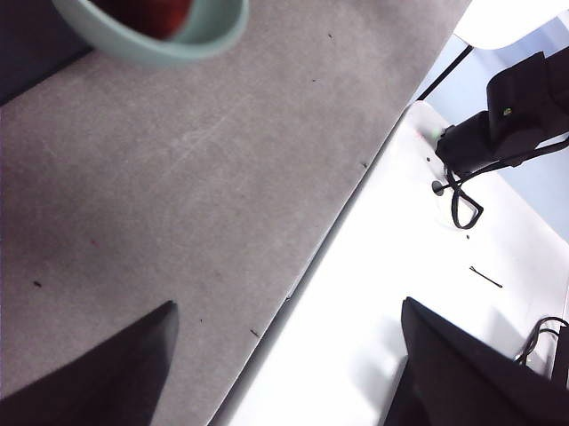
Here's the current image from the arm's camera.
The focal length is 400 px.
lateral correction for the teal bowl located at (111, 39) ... left
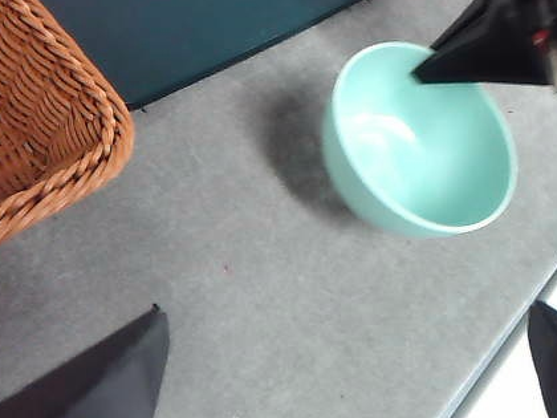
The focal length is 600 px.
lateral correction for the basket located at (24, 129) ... left
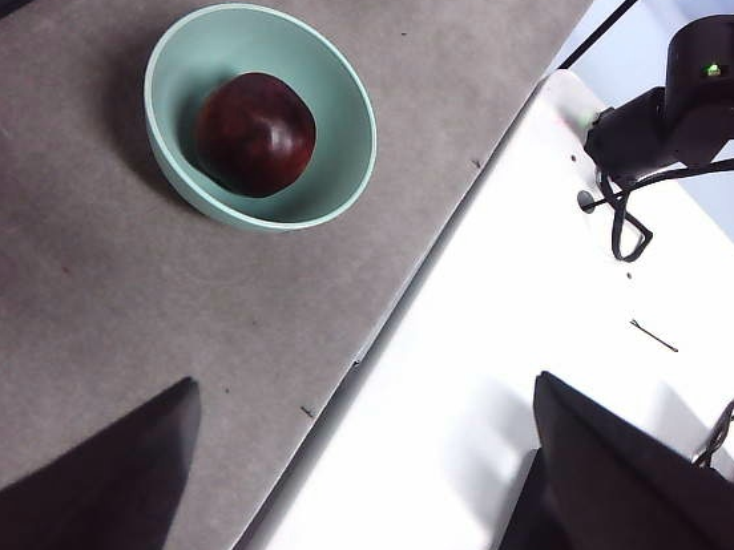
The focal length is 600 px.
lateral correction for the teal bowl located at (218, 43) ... left
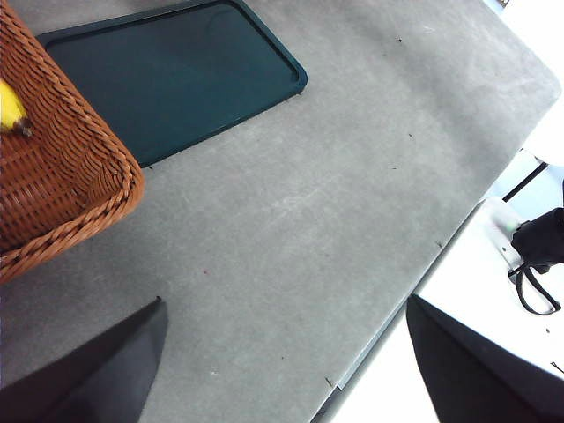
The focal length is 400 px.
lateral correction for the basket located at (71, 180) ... left
